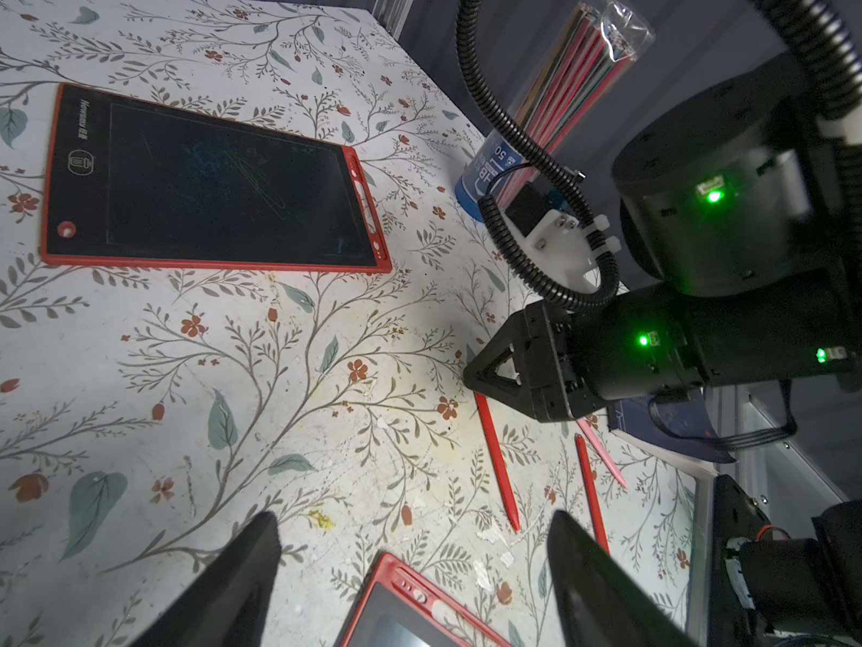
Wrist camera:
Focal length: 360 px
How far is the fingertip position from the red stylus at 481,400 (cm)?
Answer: ~20.6 cm
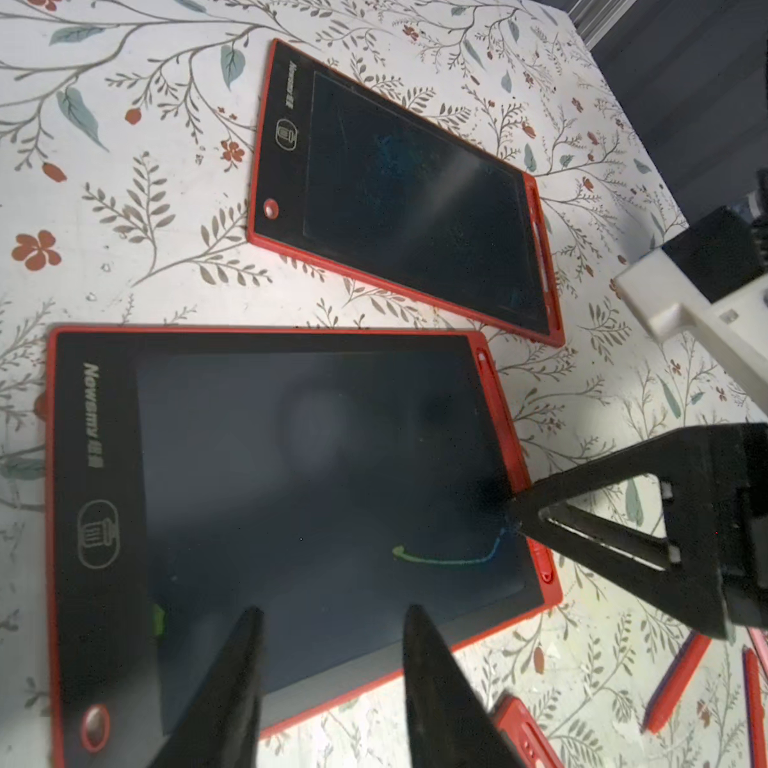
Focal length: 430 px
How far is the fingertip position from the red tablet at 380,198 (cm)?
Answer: ~22.6 cm
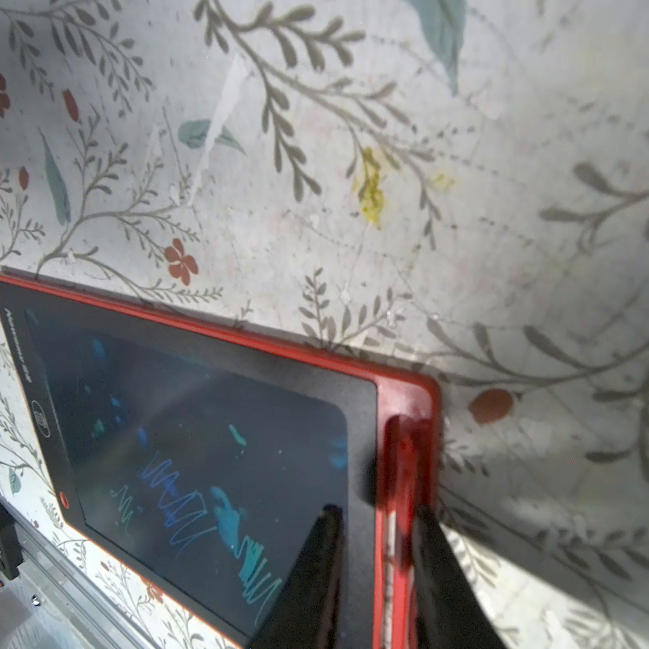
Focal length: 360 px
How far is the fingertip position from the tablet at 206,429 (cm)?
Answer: ~7.0 cm
